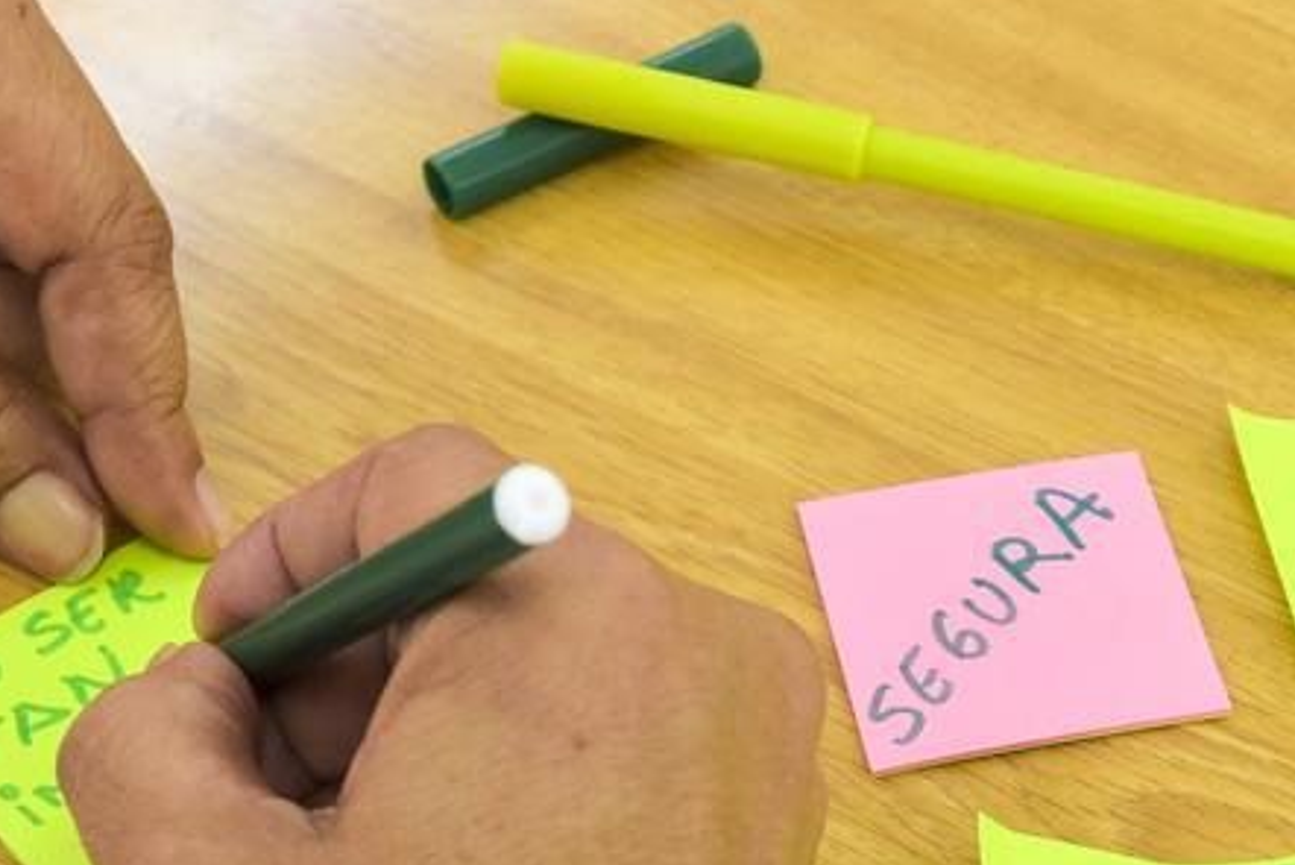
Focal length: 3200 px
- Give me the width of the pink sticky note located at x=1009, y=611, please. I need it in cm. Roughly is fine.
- ~5 centimetres
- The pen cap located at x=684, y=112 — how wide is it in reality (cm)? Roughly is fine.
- ~1 centimetre
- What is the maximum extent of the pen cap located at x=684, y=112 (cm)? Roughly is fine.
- ~5 centimetres
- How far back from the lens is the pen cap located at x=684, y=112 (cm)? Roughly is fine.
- ~46 centimetres
